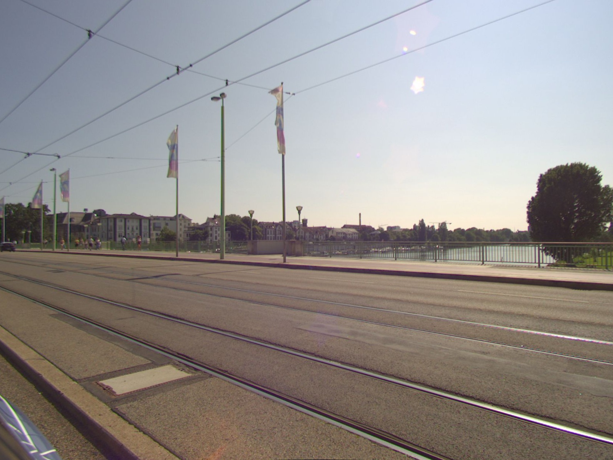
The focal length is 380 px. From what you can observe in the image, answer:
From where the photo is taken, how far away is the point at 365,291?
1068cm

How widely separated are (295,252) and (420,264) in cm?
1033

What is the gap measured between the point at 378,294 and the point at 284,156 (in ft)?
42.6

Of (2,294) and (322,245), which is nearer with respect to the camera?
(2,294)

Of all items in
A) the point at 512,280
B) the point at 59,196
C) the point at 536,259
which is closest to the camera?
the point at 512,280

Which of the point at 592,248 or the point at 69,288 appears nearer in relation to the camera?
the point at 69,288

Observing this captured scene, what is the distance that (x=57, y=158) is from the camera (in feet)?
61.8

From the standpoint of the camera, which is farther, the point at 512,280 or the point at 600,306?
the point at 512,280

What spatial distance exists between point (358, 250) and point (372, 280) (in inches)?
369

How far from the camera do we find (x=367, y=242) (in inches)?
908

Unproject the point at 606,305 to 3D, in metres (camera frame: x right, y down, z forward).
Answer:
(6.63, 1.61, 8.21)

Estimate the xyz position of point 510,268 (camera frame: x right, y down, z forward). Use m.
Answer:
(9.02, 1.63, 16.56)

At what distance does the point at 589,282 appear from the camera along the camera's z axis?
11268mm

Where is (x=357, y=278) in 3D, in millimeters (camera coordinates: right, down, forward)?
(1967, 1820, 14628)

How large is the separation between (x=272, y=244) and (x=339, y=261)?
29.0 ft

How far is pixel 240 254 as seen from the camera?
104 feet

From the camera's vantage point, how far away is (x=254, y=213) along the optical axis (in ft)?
102

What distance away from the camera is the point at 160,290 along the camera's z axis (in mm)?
10731

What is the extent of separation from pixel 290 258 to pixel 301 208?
361cm

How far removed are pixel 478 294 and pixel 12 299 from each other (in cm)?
1151

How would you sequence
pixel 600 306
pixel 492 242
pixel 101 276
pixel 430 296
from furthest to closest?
1. pixel 492 242
2. pixel 101 276
3. pixel 430 296
4. pixel 600 306

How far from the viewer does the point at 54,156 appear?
1881cm

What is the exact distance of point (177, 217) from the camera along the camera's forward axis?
29.8 metres
